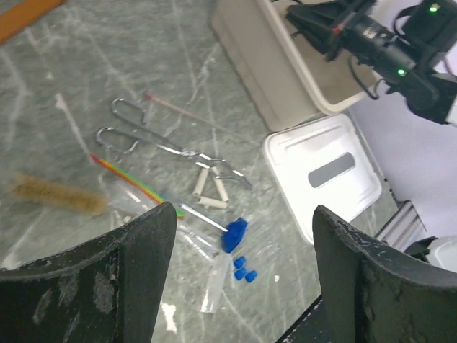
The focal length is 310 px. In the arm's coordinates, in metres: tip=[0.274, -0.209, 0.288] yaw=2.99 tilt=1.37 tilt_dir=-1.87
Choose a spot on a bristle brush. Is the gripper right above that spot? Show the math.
Bristle brush: pixel (43, 192)
Spot straight below the gripper: (106, 268)
Offset right in the image ≈ -0.080 m
Offset up in the image ≈ 0.069 m
Image right, in the arm's axes = (cos(yaw), sin(yaw)) = (cos(2.99), sin(2.99)) = (-0.989, 0.151)
Image up, in the arm's axes = (-sin(yaw), cos(yaw)) = (-0.151, -0.989)
Move = offset right · image right + offset up · image up = -0.080 · (-0.989, 0.151) + 0.069 · (-0.151, -0.989) = (0.069, -0.080) m
New position = tip + move = (0.274, -0.209) + (0.069, -0.080) = (0.343, -0.289) m
Length of the move = √(0.069² + (-0.080)²) = 0.106 m
Lined up (within 0.02 m)? 0.106 ≥ 0.02, so no
